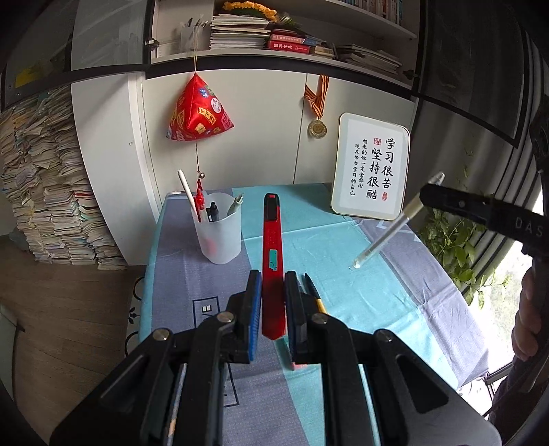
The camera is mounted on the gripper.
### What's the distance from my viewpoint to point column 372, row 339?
6.7 cm

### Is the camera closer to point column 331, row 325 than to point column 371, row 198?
yes

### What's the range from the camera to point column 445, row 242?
53.8 cm

